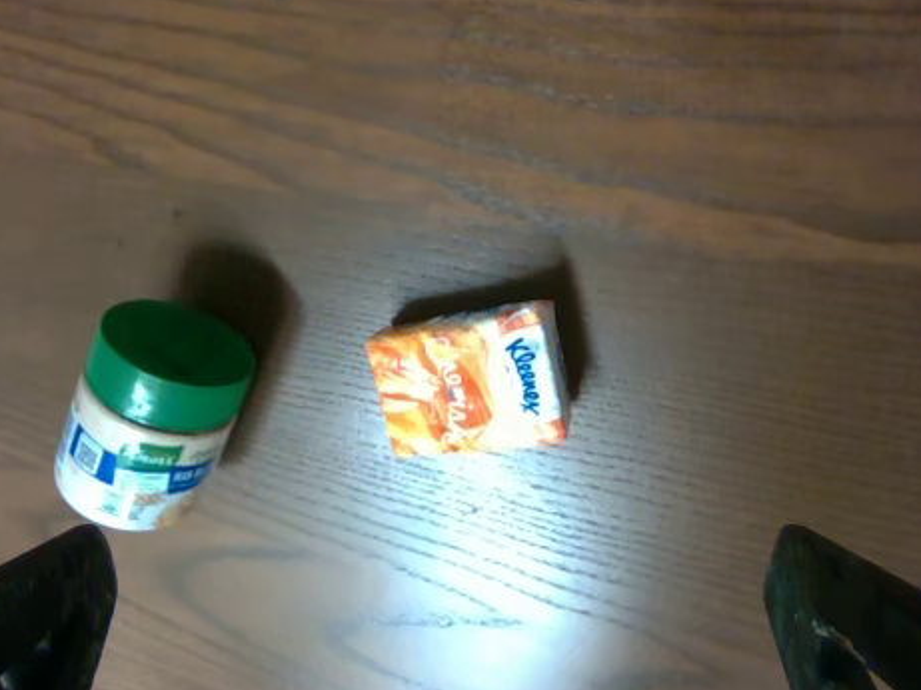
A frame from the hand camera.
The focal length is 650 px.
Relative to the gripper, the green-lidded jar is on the left.
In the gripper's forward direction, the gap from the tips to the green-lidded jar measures 156 mm.
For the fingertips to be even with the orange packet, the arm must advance 146 mm.
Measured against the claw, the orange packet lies right.
